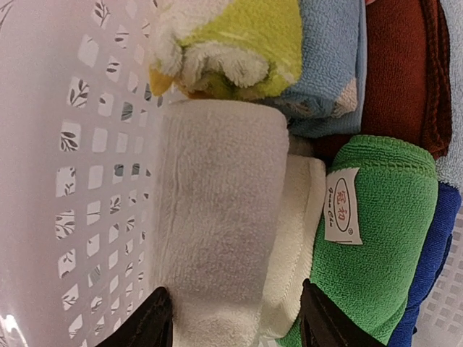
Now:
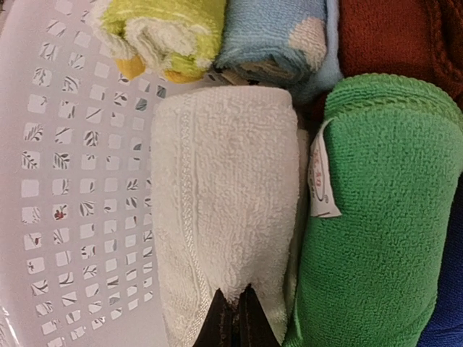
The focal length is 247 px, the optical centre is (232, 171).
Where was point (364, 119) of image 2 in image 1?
[389, 176]
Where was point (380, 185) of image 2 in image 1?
[395, 223]
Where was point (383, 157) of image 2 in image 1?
[399, 205]
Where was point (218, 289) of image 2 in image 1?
moved
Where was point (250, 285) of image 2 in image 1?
moved
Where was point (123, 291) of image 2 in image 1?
hidden
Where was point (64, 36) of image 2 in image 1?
[108, 29]
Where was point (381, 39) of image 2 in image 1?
[395, 105]
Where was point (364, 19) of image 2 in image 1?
[386, 85]
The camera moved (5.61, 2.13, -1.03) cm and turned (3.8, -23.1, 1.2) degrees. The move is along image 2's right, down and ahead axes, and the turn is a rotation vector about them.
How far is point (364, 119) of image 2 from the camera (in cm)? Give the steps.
Match in image 1: (389, 176)
Lens distortion: too large to triangulate
Depth by eye ≈ 6.7 cm
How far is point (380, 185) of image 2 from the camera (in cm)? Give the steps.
Match in image 1: (395, 223)
Lens distortion: too large to triangulate
Depth by eye ≈ 6.3 cm
